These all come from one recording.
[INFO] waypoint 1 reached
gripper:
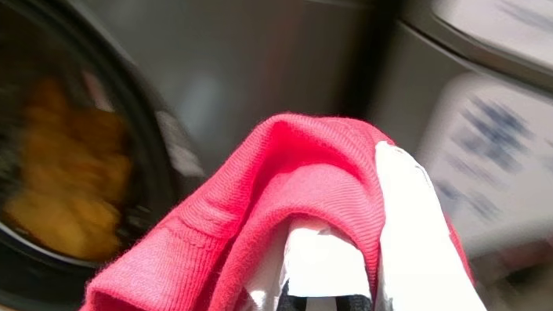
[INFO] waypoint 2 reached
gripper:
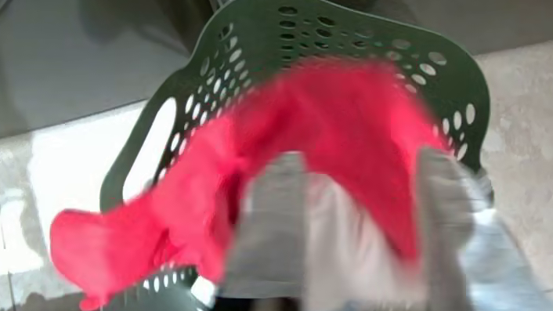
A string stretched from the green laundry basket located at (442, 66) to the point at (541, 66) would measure thirty-three centimetres.
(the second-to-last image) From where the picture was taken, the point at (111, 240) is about eighty-four centimetres away.
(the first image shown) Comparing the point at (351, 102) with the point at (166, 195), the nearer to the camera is the point at (351, 102).
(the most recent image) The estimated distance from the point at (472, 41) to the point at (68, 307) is sixty-seven centimetres.
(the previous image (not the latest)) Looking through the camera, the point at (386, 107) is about forty centimetres away.
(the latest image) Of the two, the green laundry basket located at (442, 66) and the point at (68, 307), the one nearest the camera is the green laundry basket located at (442, 66).
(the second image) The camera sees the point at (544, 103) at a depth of seventy-three centimetres.
